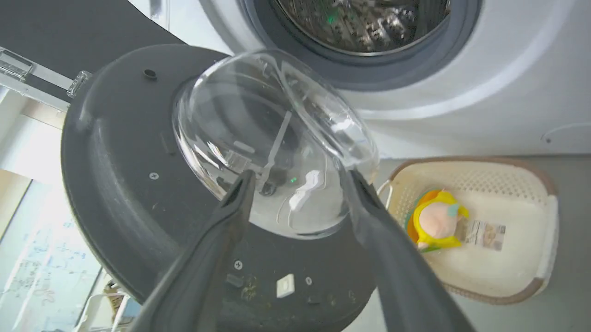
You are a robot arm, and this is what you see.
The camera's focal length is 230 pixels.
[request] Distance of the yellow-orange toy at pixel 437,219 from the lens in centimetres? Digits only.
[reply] 48.3
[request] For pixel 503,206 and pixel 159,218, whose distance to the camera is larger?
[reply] pixel 503,206
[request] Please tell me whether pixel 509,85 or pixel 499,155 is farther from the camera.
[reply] pixel 499,155
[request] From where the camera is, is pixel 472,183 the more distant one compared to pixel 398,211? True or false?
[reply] False
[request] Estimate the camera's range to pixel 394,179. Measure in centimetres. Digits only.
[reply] 54.6
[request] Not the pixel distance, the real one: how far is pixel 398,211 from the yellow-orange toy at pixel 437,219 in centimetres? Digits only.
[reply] 10.0
